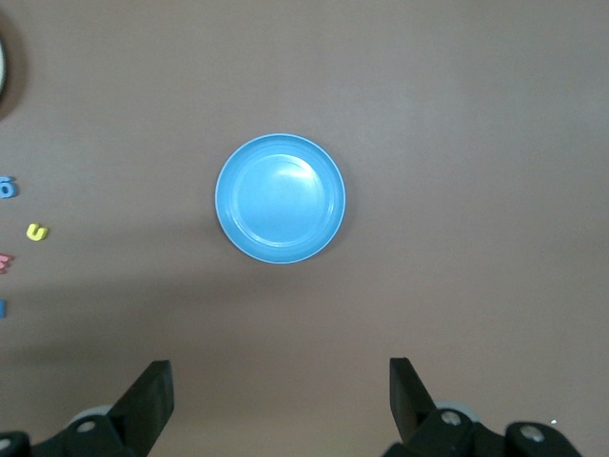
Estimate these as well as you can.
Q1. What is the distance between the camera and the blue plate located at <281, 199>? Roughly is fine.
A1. 0.58 m

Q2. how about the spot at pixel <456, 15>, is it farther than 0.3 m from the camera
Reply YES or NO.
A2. YES

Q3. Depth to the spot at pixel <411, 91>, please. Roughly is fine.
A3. 0.56 m

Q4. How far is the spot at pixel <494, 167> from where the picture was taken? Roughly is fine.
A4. 0.57 m

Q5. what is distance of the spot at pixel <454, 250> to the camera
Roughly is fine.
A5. 0.59 m

